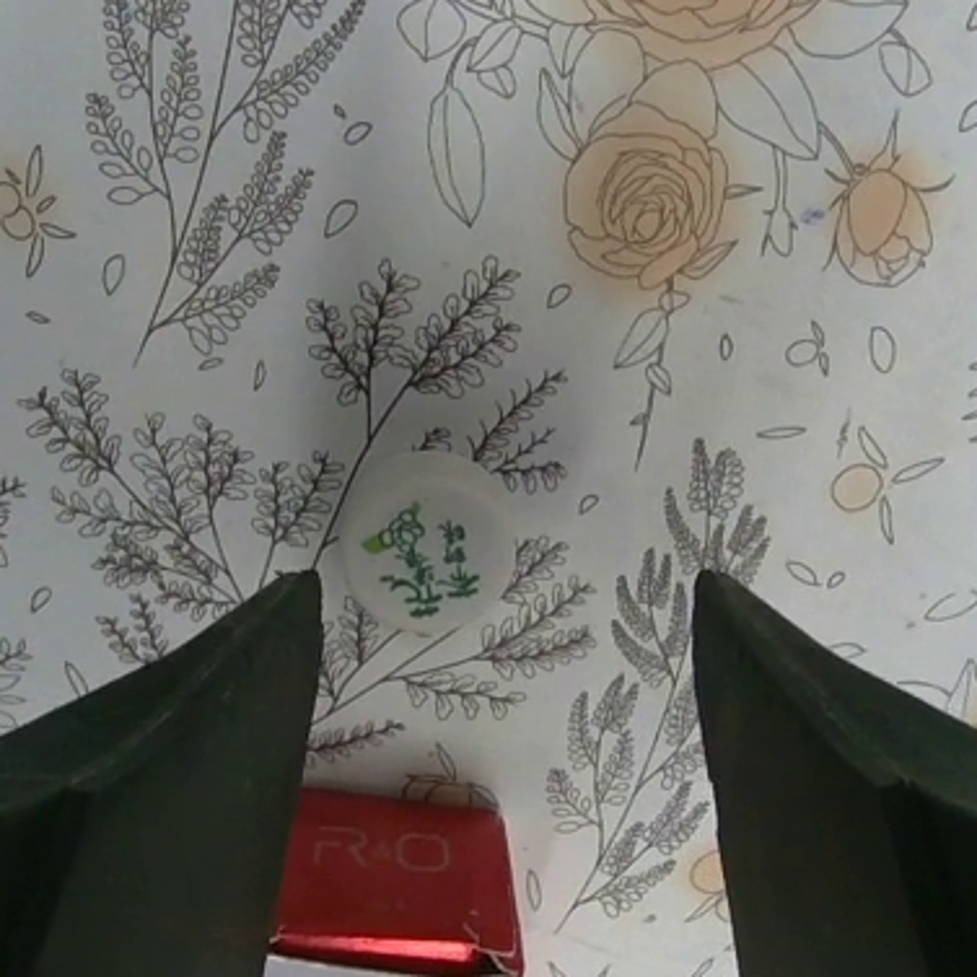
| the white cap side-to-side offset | left by 1.4 cm |
